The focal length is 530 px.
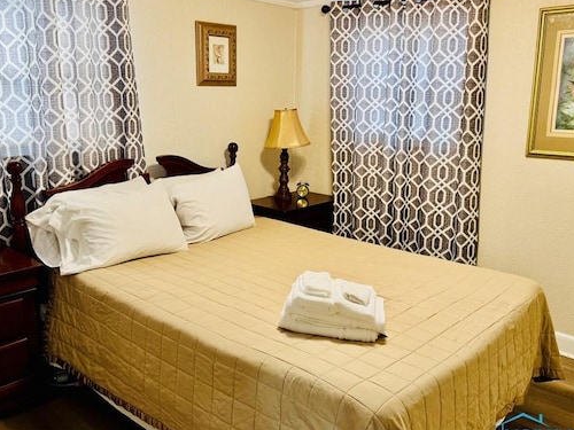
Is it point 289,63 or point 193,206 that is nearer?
point 193,206

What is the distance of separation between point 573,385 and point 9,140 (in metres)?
3.26

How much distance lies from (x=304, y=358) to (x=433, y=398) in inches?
16.3

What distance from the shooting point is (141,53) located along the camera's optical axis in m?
3.18

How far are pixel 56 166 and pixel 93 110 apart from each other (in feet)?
1.26

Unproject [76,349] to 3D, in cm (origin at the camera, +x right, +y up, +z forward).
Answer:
(-99, -63, 245)

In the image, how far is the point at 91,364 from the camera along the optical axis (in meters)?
2.37

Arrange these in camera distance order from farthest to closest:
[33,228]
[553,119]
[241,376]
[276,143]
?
[276,143]
[553,119]
[33,228]
[241,376]

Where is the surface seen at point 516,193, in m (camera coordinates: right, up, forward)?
(1.43, 0.14, 3.38)

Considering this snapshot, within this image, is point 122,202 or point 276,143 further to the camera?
point 276,143

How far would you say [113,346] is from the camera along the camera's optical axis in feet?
7.41

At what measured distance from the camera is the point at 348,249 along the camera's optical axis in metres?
2.98

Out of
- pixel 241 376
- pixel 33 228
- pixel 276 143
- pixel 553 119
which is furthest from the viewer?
pixel 276 143

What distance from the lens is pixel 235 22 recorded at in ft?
12.2

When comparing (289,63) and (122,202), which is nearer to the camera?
(122,202)

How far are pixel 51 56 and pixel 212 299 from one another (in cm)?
157

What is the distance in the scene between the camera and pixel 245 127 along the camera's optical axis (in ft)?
13.1

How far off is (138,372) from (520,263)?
8.12 feet

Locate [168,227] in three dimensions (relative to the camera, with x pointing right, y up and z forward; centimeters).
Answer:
(-64, -7, 280)

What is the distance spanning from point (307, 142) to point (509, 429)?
7.50 feet

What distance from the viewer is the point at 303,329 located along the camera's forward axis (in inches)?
76.4

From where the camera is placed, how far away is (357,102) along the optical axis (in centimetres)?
388

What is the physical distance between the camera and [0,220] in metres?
2.65
